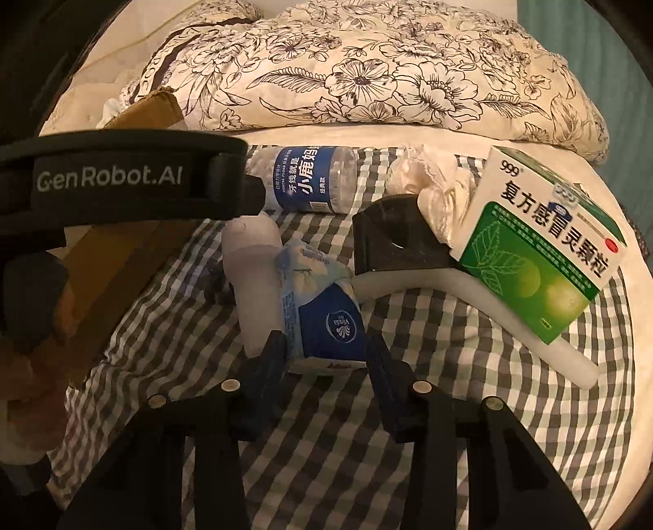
When point (413, 131) and point (166, 276) are compared by camera distance, the farther is point (413, 131).
The distance from the camera to point (162, 363) is 15.9 centimeters.
The distance between the lens and point (490, 431) is 5.1 centimeters.
Point (190, 86) lies at roughly 33.0 centimeters from the camera.
The camera sees point (360, 215) at a depth of 17.0 centimeters.
Measured in 3D, the distance from point (166, 276) to point (162, 363) is 9.3 centimeters.
